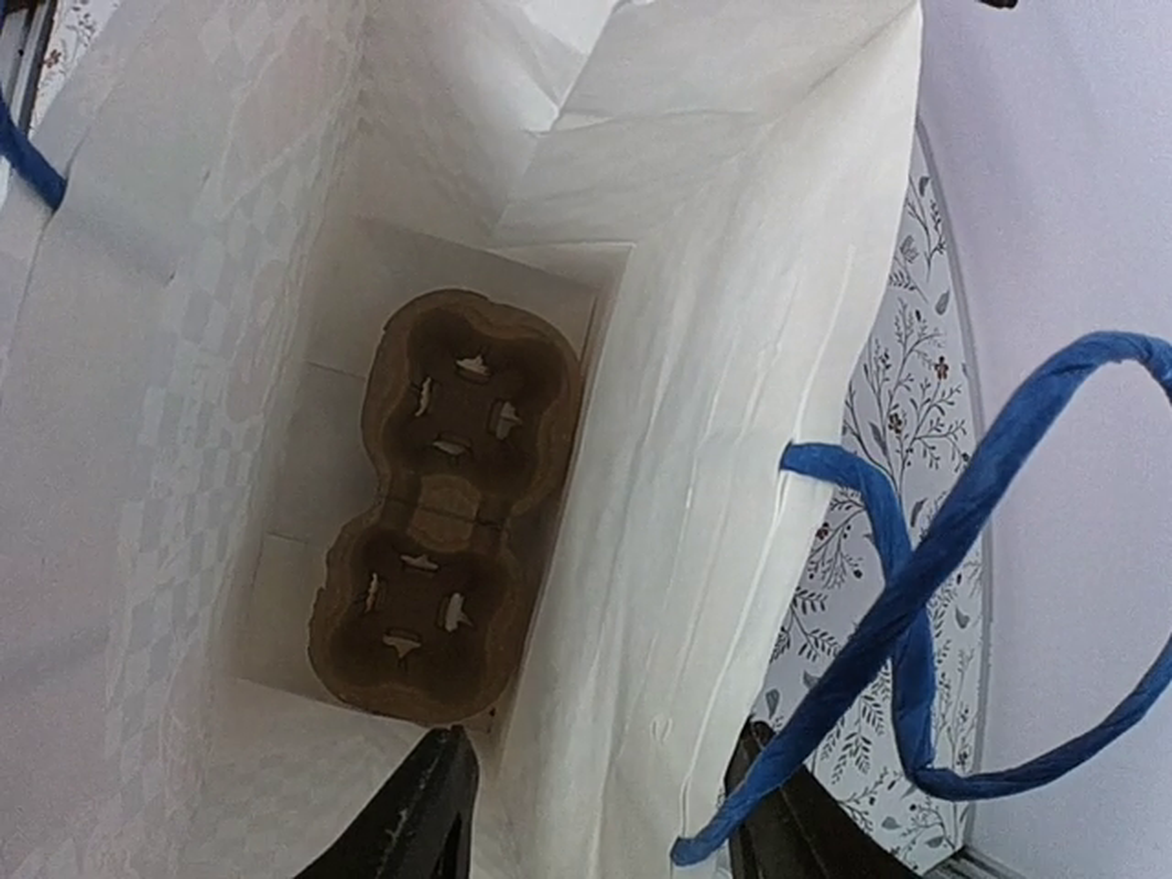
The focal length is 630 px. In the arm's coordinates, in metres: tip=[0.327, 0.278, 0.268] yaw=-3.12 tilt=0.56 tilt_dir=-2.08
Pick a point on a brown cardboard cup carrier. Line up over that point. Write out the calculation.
Brown cardboard cup carrier: pixel (447, 524)
Going straight down, the gripper lands at: (460, 558)
Offset right in the image ≈ -0.006 m
Offset up in the image ≈ 0.018 m
Image right, in the arm's axes = (cos(yaw), sin(yaw)) = (cos(-3.12), sin(-3.12)) = (-1.000, -0.022)
Image up, in the arm's axes = (-sin(yaw), cos(yaw)) = (0.022, -1.000)
Move = offset right * image right + offset up * image up = -0.006 * (-1.000, -0.022) + 0.018 * (0.022, -1.000) = (0.006, -0.018) m
Goal = tip + move = (0.327, 0.278) + (0.006, -0.018) = (0.333, 0.260) m
Distance to move = sqrt(0.006^2 + (-0.018)^2) = 0.019 m
Lined up already (within 0.02 m)? 0.019 < 0.02, so yes
